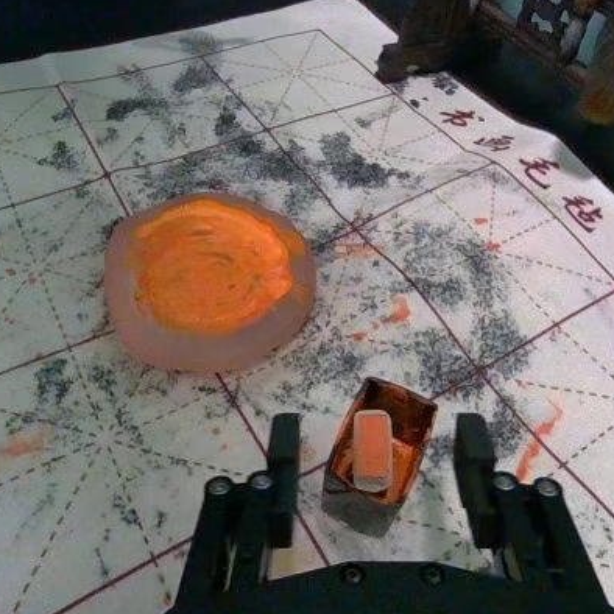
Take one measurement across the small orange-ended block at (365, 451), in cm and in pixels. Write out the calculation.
Actual span ≈ 1.1 cm
Opposite edges: (352, 451), (391, 451)
Apparent span = 391 − 352 = 39 px
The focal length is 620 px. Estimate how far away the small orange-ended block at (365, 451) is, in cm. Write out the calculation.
Depth = focal length × actual span ÷ apparent span = 620 × 1.1 ÷ 39 = 17.5 cm
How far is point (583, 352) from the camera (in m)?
0.279
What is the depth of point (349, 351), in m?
0.267
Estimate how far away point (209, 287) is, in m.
0.274
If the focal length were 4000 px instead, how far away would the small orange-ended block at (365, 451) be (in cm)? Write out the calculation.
Depth = focal length × actual span ÷ apparent span = 4000 × 1.1 ÷ 39 = 112.8 cm
